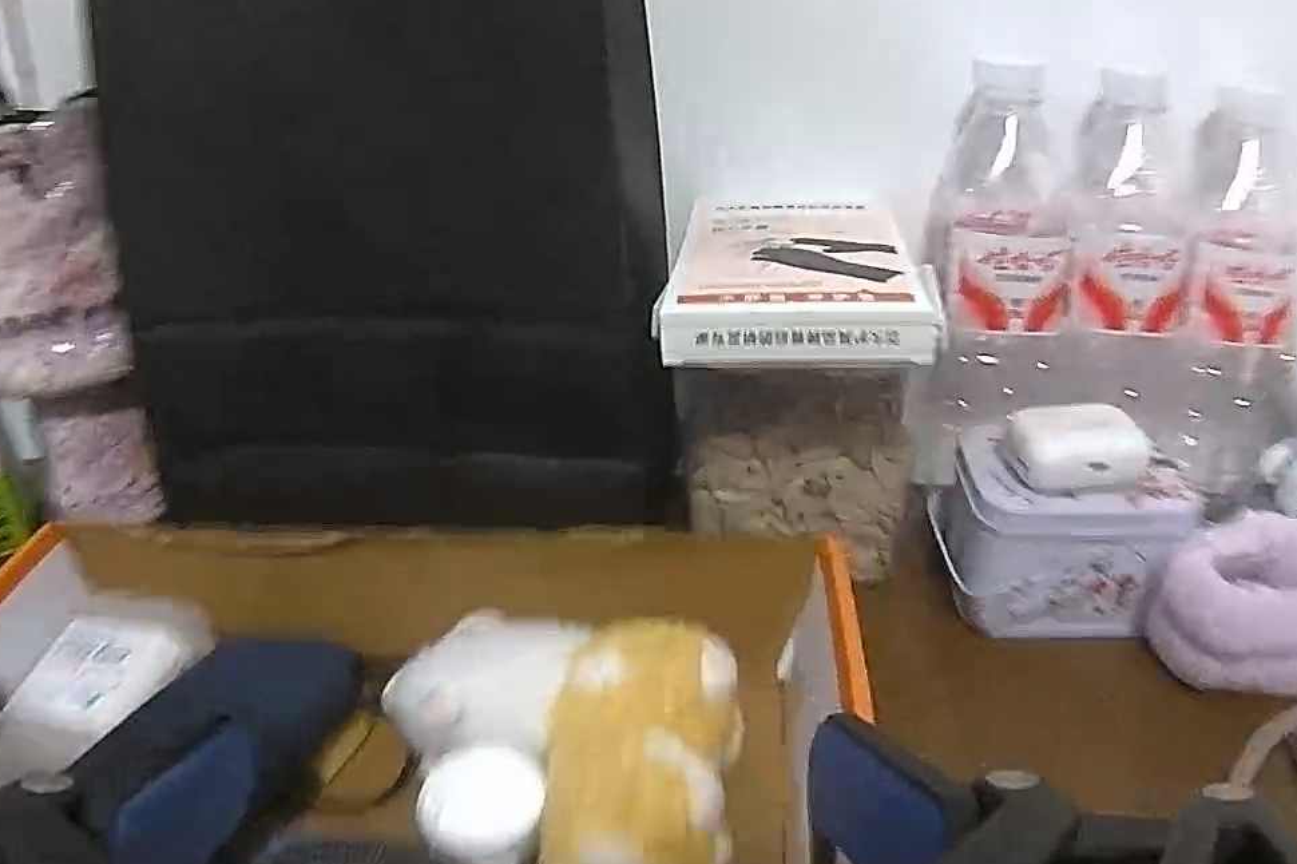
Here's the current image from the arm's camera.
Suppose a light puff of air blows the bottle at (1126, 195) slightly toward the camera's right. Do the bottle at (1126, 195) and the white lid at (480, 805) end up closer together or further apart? Further apart
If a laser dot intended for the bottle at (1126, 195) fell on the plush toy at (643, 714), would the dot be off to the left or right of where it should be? Left
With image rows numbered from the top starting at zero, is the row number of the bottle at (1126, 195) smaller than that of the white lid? Yes
